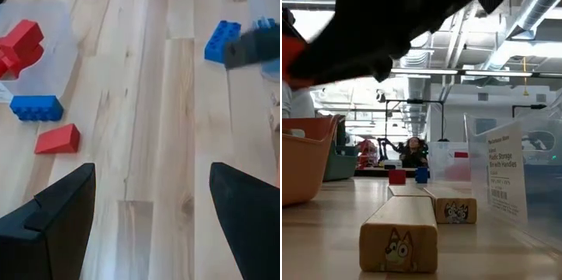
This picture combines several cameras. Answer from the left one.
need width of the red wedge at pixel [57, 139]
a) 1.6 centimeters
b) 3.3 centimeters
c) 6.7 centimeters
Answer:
b) 3.3 centimeters
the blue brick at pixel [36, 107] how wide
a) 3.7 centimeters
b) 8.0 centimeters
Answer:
a) 3.7 centimeters
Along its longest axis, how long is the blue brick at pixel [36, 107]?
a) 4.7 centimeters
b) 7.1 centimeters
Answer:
b) 7.1 centimeters
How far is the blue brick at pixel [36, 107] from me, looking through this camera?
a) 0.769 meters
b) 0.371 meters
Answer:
b) 0.371 meters
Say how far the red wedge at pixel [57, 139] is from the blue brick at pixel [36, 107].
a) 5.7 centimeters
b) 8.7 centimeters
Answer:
a) 5.7 centimeters
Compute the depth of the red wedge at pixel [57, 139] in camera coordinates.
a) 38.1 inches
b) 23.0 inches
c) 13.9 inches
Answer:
c) 13.9 inches
